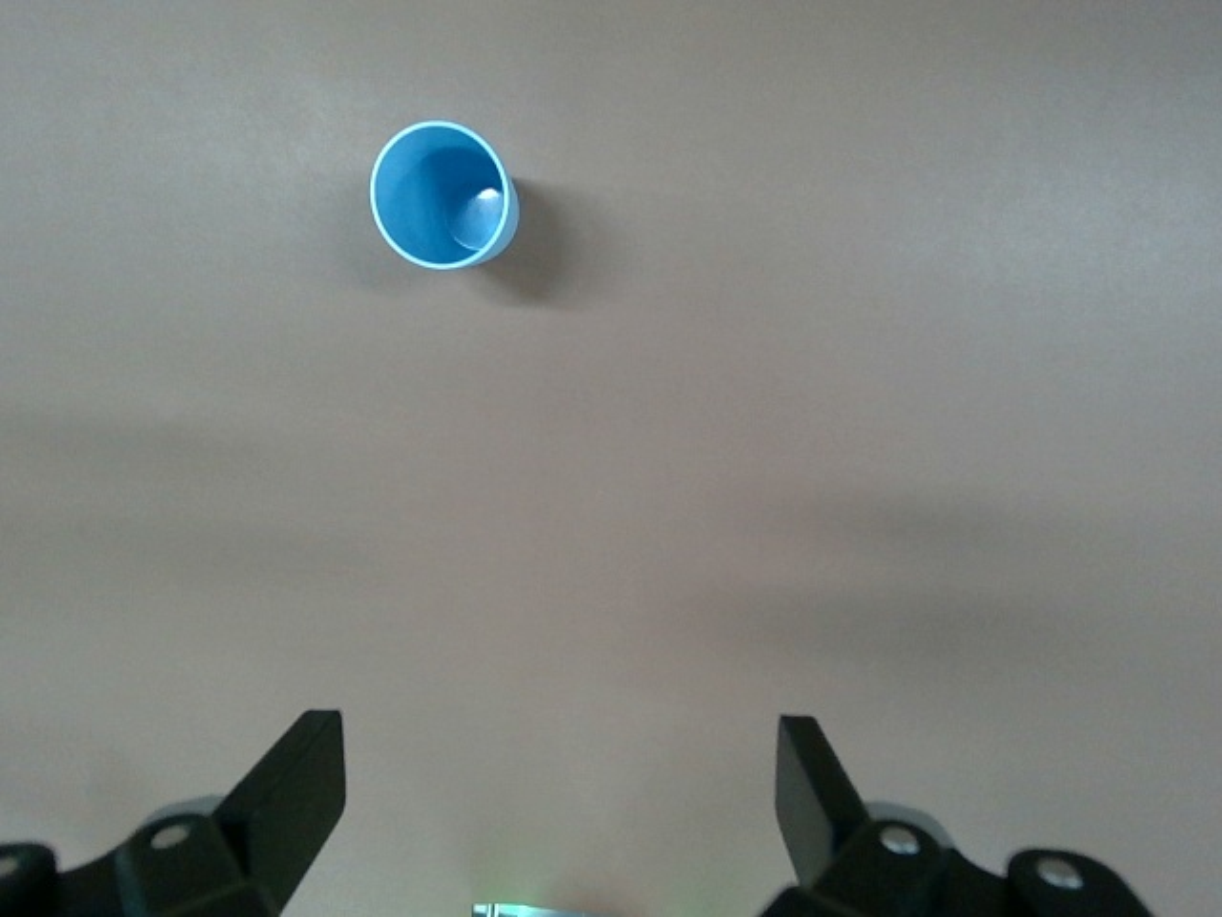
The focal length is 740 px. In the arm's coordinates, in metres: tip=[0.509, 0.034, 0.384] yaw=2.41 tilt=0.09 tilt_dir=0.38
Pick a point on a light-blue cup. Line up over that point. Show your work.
Light-blue cup: pixel (443, 199)
Going straight down, the gripper lands at: (616, 441)
Gap right in the picture: about -0.115 m
Gap up in the picture: about 0.171 m
Picture right, in the arm's axes = (cos(yaw), sin(yaw)) = (cos(2.41), sin(2.41)) = (-0.744, 0.668)
Picture up, in the arm's axes = (-sin(yaw), cos(yaw)) = (-0.668, -0.744)
Move = gap right * picture right + gap up * picture up = -0.115 * (-0.744, 0.668) + 0.171 * (-0.668, -0.744) = (-0.029, -0.204) m
Goal = tip + move = (0.509, 0.034) + (-0.029, -0.204) = (0.480, -0.170) m
Length of the move = sqrt((-0.029)^2 + (-0.204)^2) = 0.206 m
Lined up before moving (within 0.02 m)? 0.206 >= 0.02, so no
